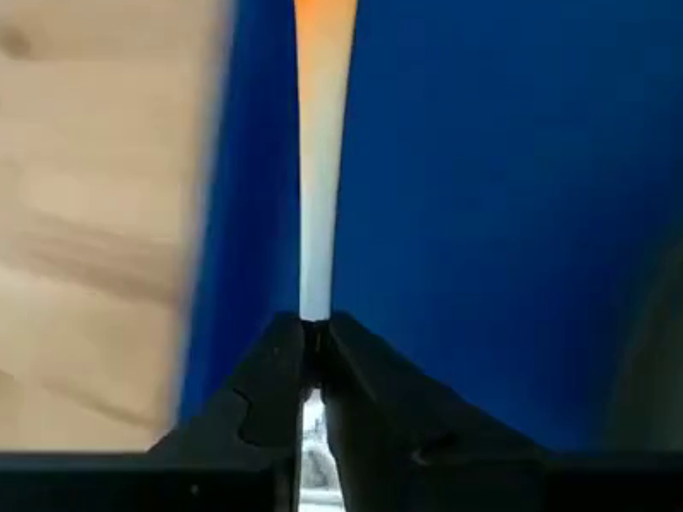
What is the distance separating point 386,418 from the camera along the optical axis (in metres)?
0.069

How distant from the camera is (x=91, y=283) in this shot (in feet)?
0.705

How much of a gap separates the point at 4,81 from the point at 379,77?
175mm

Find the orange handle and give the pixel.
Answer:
(324, 5)

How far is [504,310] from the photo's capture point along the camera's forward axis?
0.167 metres

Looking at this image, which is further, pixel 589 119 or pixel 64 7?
pixel 64 7

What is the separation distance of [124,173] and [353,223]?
3.81 inches

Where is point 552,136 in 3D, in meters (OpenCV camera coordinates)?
(0.058, -0.034, 0.164)

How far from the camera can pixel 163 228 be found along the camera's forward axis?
20.4cm

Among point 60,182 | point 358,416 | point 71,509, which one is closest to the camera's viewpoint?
point 71,509

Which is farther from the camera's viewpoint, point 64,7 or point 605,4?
point 64,7

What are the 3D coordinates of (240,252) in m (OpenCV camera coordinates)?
(-0.034, -0.001, 0.182)

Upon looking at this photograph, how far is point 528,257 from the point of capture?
16.5cm

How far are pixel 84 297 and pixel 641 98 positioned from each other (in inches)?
7.93

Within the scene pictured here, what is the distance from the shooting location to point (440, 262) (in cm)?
17.2

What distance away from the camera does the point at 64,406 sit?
0.218m

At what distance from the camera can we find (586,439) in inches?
6.27
